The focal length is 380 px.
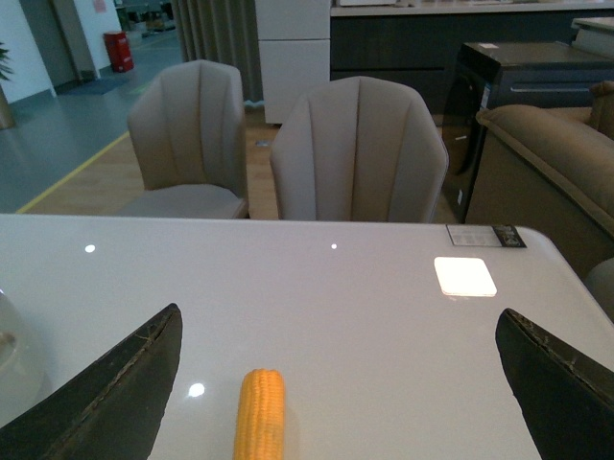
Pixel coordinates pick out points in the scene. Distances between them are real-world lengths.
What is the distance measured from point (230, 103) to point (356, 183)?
0.552 meters

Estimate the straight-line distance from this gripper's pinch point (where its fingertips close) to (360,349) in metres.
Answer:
0.464

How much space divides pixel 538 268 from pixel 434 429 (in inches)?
16.07

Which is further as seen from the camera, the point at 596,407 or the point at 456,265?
the point at 456,265

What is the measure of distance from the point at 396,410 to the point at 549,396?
41.5 centimetres

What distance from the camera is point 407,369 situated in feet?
1.664

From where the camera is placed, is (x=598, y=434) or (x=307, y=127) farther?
(x=307, y=127)

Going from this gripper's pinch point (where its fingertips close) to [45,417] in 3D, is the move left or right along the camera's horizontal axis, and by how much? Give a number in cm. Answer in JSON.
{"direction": "left", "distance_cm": 5.1}

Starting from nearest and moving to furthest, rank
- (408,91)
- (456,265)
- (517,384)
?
1. (517,384)
2. (456,265)
3. (408,91)

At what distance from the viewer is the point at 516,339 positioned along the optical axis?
0.299 feet

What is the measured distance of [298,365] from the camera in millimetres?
509

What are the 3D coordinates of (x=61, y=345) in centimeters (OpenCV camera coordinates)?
(-35.2, 15.9, 54.2)

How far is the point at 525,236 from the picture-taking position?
77.8 cm

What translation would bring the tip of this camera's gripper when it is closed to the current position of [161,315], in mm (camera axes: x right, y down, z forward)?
(-43, -3, -9)

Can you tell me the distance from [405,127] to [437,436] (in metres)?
0.788

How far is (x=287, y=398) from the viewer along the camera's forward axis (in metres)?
0.459

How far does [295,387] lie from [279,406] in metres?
0.076

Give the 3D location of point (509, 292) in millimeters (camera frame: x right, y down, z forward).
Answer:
(341, 98, 639)

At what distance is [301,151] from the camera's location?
3.431 feet

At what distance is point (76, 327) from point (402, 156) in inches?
33.11

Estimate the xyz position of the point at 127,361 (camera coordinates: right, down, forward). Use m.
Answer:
(-0.036, 0.026, 0.076)

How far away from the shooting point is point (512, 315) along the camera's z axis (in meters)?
0.095

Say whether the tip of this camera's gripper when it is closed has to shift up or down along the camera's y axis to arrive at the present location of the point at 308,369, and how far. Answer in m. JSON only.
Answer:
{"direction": "down", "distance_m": 0.155}

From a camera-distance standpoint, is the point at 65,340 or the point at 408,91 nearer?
the point at 65,340

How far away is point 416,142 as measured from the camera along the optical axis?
1.001 m

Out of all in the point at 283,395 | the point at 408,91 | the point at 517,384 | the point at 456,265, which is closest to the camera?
the point at 517,384

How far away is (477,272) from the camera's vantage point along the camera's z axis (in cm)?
68.1
